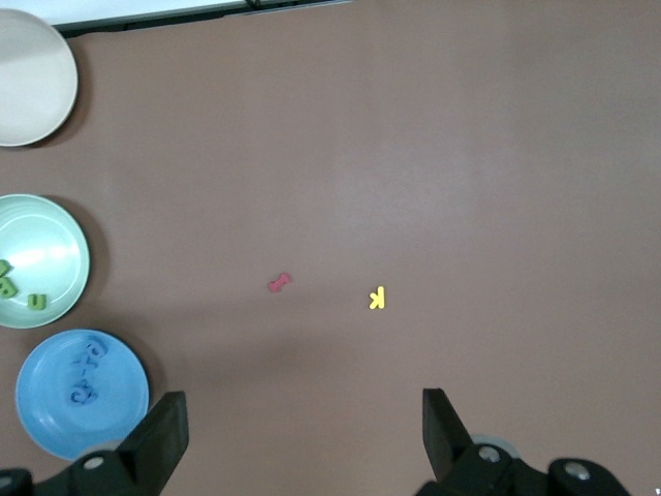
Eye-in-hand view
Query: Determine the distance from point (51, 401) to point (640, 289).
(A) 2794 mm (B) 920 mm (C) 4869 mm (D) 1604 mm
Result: B
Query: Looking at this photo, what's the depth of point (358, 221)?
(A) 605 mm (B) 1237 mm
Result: A
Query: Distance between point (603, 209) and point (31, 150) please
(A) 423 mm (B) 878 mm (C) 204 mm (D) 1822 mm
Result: B
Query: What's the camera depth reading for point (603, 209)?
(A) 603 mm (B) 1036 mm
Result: A
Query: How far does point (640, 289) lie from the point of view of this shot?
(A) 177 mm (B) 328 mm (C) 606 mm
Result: C
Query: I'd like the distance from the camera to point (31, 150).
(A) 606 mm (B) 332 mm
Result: A
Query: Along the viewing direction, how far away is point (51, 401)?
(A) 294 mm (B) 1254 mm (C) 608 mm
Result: C
